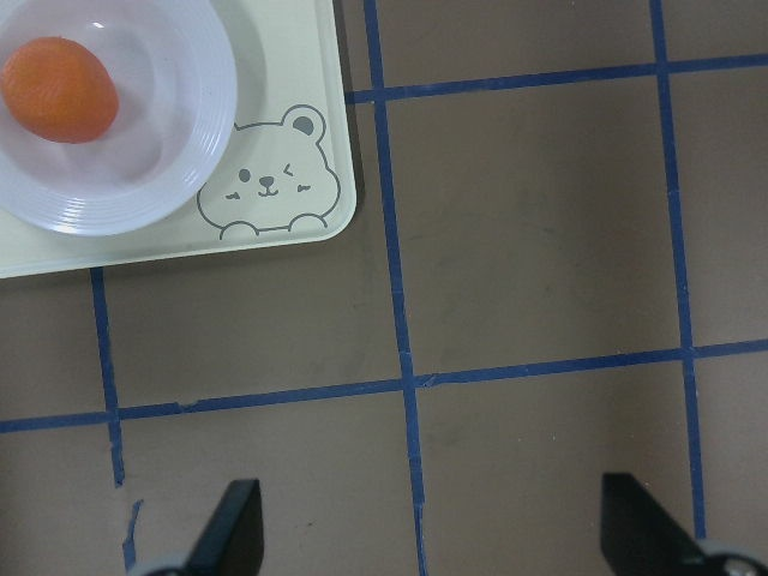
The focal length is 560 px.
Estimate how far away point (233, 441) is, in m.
0.463
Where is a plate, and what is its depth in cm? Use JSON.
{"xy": [163, 51], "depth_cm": 44.7}
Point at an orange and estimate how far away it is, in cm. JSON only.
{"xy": [57, 89], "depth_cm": 38.2}
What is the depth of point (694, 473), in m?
0.478
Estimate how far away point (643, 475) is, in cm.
47.7
